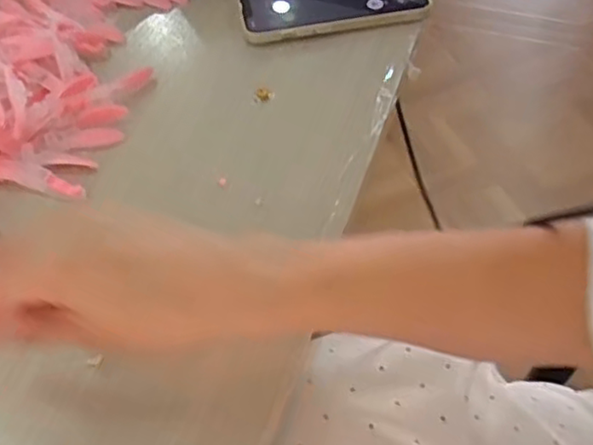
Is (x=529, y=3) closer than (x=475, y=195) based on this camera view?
No

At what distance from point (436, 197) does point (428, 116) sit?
200 mm

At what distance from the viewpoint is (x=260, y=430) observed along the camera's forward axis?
0.334 meters

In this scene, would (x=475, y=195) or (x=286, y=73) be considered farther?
(x=475, y=195)

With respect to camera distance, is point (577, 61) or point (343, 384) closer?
point (343, 384)

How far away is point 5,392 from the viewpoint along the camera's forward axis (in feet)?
1.136

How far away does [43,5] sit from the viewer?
1.720 ft

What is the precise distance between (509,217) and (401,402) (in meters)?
0.995

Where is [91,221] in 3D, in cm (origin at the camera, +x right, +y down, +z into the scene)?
(-8.9, -0.1, 29.1)

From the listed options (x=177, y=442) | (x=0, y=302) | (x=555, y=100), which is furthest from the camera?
(x=555, y=100)

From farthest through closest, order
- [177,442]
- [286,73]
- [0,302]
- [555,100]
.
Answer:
[555,100]
[286,73]
[177,442]
[0,302]

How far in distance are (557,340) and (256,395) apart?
0.488 feet

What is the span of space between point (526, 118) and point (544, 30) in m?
0.320

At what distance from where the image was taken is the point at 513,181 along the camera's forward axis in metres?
1.332

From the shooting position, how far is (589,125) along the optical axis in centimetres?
141.6

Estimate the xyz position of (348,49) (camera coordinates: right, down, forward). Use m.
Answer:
(0.039, -0.128, 0.486)

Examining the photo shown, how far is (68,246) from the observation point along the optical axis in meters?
0.280

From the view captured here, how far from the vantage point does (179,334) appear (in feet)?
0.923

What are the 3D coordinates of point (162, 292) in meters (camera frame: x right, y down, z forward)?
(-0.055, 0.028, 0.280)

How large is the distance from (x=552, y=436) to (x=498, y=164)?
1013 mm

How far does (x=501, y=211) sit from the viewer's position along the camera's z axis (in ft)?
4.303

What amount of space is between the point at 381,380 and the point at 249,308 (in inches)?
5.33

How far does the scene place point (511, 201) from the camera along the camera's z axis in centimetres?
131.7
